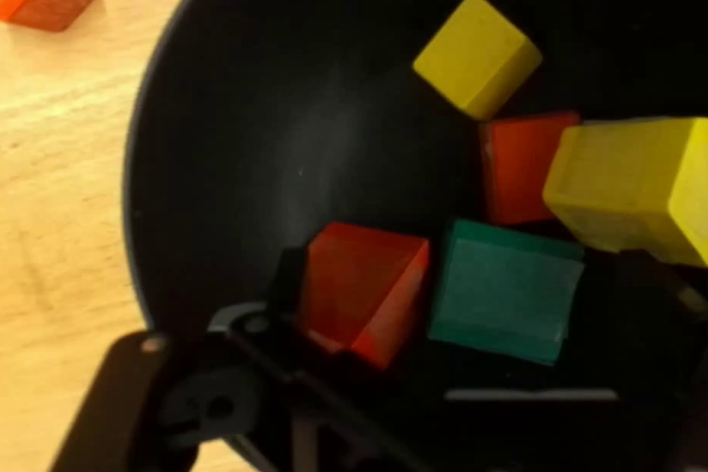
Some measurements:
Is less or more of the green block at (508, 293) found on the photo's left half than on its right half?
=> less
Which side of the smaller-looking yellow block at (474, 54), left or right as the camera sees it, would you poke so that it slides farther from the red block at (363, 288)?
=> left
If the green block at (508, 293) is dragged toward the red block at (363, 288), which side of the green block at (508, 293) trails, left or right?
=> right
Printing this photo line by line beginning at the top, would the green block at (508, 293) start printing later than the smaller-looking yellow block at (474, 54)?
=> yes
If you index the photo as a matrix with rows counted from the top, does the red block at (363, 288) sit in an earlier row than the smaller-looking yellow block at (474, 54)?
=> no
